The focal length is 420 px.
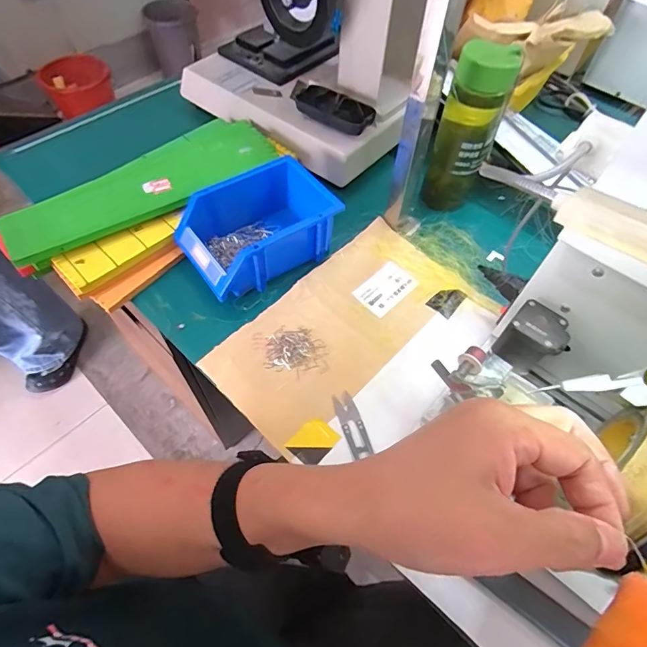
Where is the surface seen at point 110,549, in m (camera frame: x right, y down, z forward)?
(-0.151, 0.160, 0.285)

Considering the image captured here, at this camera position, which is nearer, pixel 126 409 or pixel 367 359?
pixel 367 359

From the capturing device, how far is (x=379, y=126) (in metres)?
0.621

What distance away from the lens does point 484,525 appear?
0.564 feet

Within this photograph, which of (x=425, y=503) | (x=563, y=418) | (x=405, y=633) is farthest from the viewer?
(x=405, y=633)

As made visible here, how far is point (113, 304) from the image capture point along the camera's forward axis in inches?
19.95

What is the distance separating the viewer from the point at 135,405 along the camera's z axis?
128.4cm

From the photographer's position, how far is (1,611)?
0.214 metres

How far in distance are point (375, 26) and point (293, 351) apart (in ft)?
1.430

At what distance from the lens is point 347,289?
52.9 cm

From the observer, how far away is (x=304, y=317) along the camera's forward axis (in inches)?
19.68

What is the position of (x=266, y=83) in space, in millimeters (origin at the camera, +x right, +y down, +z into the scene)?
(-93, -388, 694)

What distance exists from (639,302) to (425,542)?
0.973 ft

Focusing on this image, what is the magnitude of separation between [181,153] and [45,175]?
375 mm

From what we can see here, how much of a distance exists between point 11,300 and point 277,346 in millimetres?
925

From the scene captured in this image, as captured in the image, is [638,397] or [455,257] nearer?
[638,397]

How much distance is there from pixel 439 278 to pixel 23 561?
49.3 cm

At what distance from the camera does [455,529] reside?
17.5 cm

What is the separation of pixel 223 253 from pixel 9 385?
113.1cm

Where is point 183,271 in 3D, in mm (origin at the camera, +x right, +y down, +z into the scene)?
(-184, -68, 548)

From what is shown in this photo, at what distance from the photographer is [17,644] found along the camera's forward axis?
0.688 feet

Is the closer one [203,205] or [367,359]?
[367,359]

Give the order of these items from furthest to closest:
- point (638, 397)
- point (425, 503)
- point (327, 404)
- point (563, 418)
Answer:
point (327, 404) → point (638, 397) → point (563, 418) → point (425, 503)
